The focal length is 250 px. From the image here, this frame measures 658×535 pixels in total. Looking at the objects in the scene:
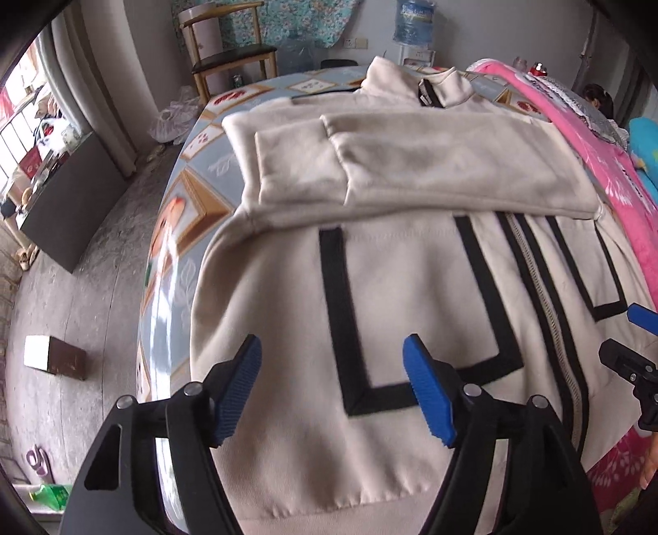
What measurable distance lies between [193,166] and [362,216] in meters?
0.209

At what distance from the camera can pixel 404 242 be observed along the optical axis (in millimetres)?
167

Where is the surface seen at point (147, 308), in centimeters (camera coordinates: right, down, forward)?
(-15.3, 2.6, 17.2)

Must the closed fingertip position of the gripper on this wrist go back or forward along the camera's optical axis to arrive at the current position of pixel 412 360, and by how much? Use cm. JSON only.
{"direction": "back", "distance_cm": 3.2}

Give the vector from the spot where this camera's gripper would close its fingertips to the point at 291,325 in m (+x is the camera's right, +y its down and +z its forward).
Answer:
(-0.021, -0.007, 0.014)

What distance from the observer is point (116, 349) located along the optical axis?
1.938ft

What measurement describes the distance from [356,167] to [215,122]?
0.257 meters

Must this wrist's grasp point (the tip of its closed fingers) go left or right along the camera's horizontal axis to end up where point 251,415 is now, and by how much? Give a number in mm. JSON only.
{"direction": "left", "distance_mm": 41}

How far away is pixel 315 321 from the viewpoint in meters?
0.145

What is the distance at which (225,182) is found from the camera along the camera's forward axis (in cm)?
21.4

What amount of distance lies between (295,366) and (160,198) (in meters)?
1.100

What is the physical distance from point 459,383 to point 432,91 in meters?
0.378

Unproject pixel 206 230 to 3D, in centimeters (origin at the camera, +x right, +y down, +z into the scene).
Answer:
(-10.0, -3.8, 18.7)

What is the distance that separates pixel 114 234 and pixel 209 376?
1.182 m

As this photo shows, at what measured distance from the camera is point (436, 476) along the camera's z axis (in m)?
0.092

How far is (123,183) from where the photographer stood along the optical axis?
911 mm

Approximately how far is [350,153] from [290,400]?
18.3 centimetres

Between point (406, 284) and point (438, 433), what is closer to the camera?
point (438, 433)

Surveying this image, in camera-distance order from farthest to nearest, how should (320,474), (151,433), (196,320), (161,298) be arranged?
(161,298), (196,320), (320,474), (151,433)

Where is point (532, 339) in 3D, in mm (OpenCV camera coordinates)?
(136, 41, 124)

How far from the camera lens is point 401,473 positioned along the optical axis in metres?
0.096

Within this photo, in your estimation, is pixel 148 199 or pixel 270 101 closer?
pixel 270 101

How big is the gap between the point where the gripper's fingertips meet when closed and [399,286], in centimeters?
5.6

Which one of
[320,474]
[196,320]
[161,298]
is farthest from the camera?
[161,298]

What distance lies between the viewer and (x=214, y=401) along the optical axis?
6.7cm

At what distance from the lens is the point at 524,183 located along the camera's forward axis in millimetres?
187

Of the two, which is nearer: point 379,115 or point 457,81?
point 379,115
